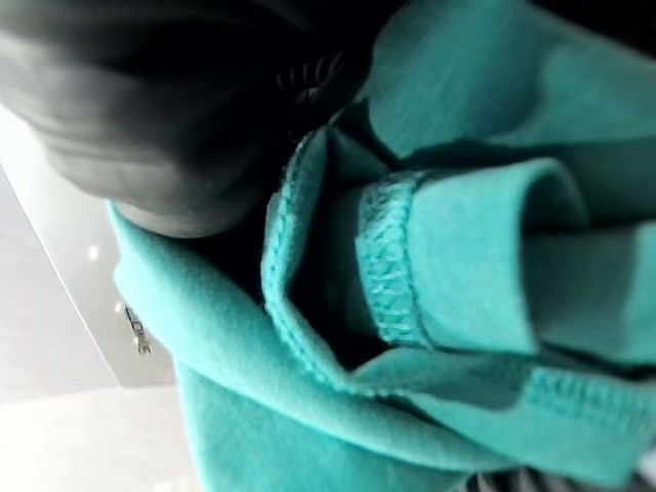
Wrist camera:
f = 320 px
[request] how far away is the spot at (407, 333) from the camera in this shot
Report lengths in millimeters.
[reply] 58 mm
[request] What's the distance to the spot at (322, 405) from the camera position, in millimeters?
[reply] 61 mm
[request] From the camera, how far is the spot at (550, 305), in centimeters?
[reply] 5.1 cm
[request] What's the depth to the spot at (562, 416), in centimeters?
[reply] 5.6 cm
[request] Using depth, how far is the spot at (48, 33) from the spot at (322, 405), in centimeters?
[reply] 6.5 cm
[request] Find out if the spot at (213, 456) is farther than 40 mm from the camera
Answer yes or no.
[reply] yes
